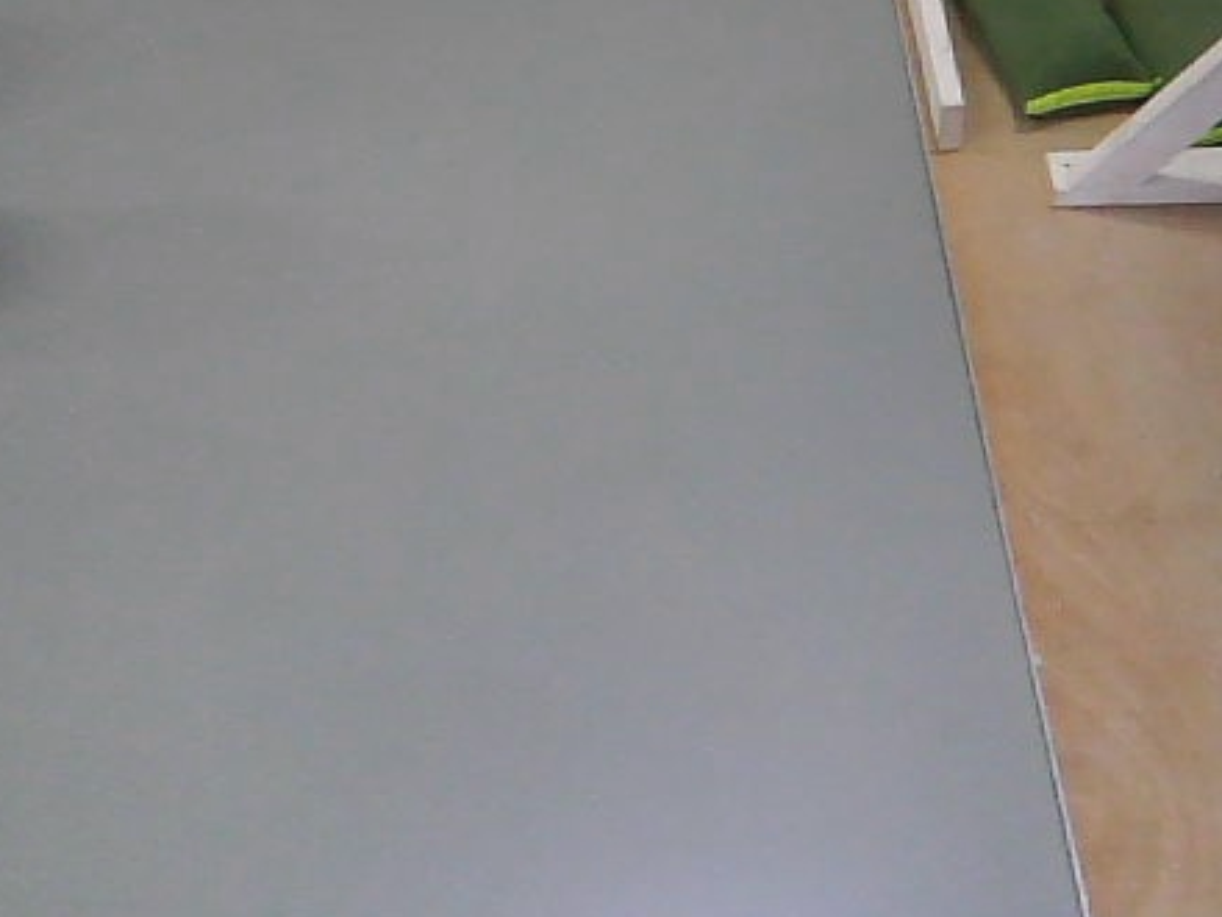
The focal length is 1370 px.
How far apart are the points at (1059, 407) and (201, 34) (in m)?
1.46
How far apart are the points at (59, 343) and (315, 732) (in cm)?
70.5
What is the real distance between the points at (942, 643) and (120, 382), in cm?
106.9
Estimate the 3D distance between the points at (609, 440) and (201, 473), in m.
0.49
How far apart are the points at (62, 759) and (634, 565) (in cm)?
61.4
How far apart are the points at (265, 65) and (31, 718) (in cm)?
111.6
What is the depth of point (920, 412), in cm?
164.9
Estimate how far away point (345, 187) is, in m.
1.94
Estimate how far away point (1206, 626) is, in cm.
145.0
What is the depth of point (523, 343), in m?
1.73
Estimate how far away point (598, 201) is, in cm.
189.2
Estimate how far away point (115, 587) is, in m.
1.52
